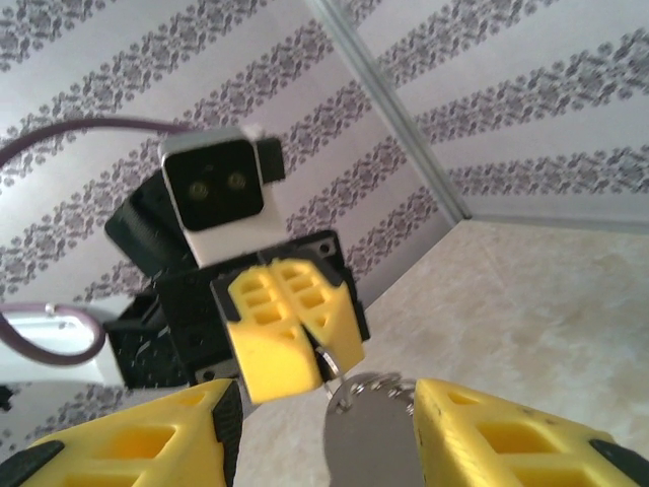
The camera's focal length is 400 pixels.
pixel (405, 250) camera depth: 89 centimetres
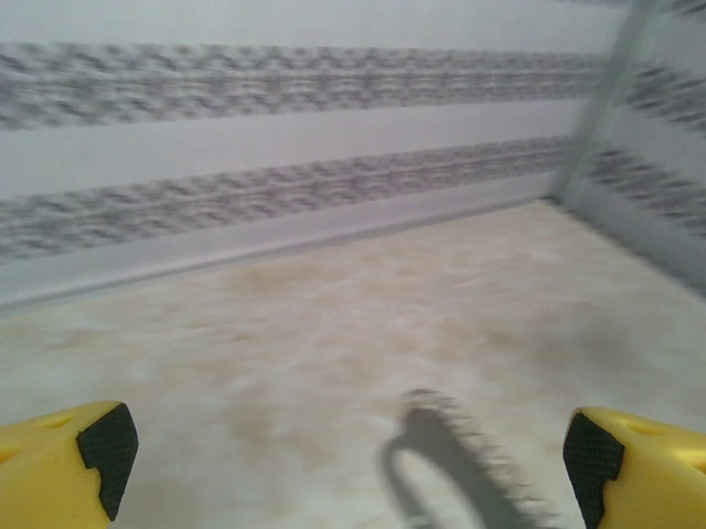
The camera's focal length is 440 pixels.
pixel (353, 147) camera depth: 56 centimetres
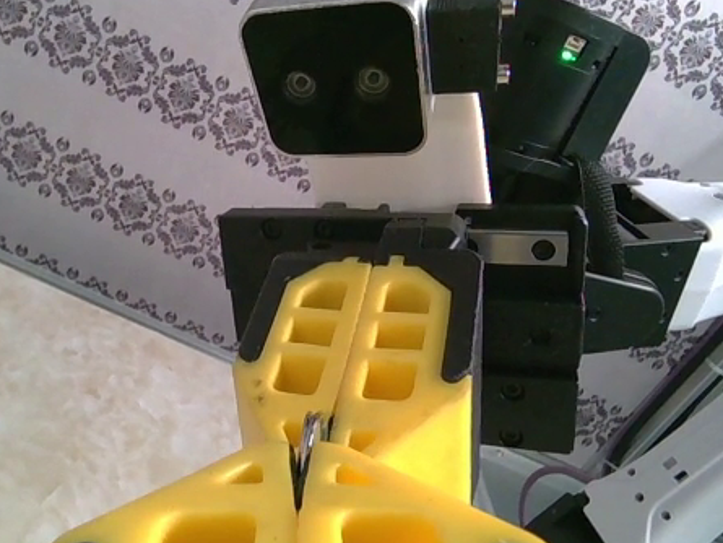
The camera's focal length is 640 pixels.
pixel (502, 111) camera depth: 23 centimetres
